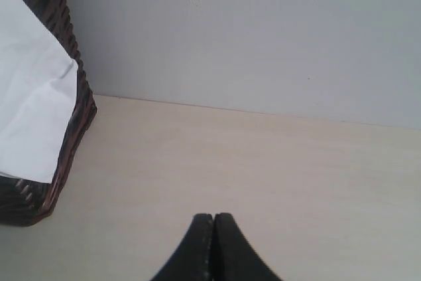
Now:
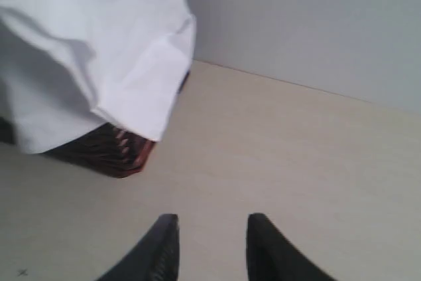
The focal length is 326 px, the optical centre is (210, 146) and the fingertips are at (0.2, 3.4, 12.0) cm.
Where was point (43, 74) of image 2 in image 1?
out of view
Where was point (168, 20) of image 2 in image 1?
[48, 67]
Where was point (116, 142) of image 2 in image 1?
[17, 191]
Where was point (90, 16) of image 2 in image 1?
out of view
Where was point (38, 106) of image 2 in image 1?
out of view
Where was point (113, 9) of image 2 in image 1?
out of view
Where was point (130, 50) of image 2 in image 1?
[6, 103]
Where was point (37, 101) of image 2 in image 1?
out of view
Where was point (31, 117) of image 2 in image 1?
out of view
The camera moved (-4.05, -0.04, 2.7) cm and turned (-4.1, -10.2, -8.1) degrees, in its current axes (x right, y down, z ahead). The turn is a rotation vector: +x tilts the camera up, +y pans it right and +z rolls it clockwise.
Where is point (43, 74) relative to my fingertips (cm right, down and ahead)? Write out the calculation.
In image 1: out of view, so can't triangulate
Estimated depth ≈ 20.9 cm
Right of the camera = (x - centre x) · depth / focal length = (43 - 210) · 20.9 / 326 = -10.7 cm
Down from the camera = (y - centre y) · depth / focal length = (74 - 146) · 20.9 / 326 = -4.6 cm
Offset = (right, down, depth) - fingertips = (-10.7, -4.6, 20.9) - (0.2, 3.4, 12.0) = (-10.9, -8.0, 8.9) cm
Is that point where the fingertips would close? no
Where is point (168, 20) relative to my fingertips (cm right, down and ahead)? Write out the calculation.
In image 1: (48, 67)
Lens distortion: small
With the camera's turn undone = (48, 67) rotated by (4.1, 10.2, 8.1) degrees = (126, 31)
Shift in x = 126 - 168 = -42 px
Pixels from centre = 126 - 210 = -84 px
Depth = (focal length · move right - pixels from centre · move ahead) / shift = (326 · (-4.05) - (-84) · 2.7) / (-42) = (-1320.3 - (-226.8)) / (-42) = -1093.5 / (-42) = 26.0 cm
Right of the camera ≈ -3.4 cm
Down from the camera ≈ -9.9 cm
Offset = (right, down, depth) - fingertips = (-3.4, -9.9, 26.0) - (0.2, 3.4, 12.0) = (-3.6, -13.3, 14.0) cm
Is that point where the fingertips would close? no
